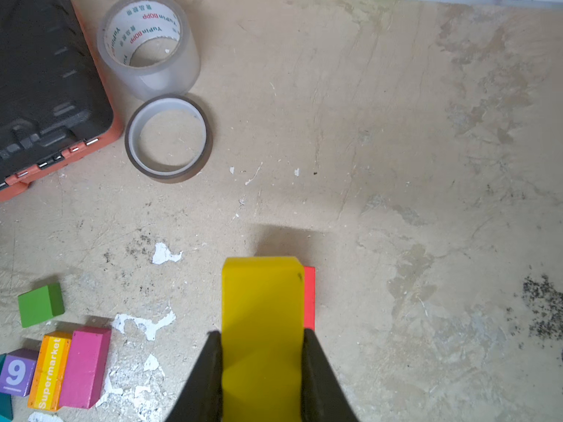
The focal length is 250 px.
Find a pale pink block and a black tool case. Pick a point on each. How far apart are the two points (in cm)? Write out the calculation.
Pale pink block: pixel (81, 387), depth: about 22.5 cm
Black tool case: pixel (5, 98), depth: about 23.0 cm
Offset in the image plane: about 25.9 cm
Depth offset = 23.0 - 22.5 = 0.5 cm
Straight-line distance = sqrt(offset in the image plane^2 + depth offset^2) = sqrt(25.9^2 + 0.5^2) = 25.9 cm
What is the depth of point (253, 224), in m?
0.26
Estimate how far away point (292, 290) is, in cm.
8.5
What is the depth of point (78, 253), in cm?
26.2
